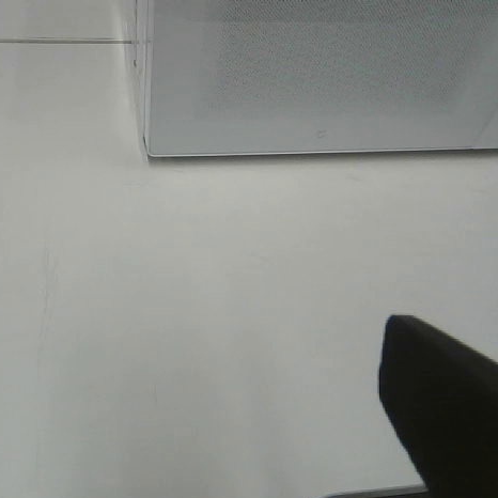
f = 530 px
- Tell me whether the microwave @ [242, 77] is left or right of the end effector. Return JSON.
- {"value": "right"}
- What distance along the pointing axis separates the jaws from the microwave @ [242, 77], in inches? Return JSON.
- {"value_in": 15.2}
